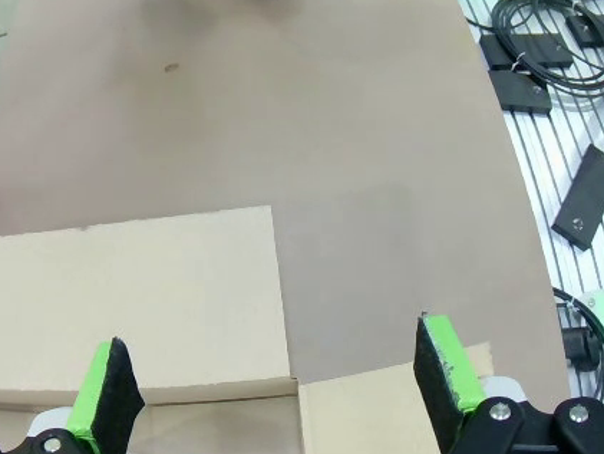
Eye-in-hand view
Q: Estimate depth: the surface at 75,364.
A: 327mm
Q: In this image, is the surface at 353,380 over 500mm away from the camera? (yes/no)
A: no
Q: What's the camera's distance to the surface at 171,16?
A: 591mm
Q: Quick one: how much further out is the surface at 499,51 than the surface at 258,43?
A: 158mm
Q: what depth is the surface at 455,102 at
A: 536mm
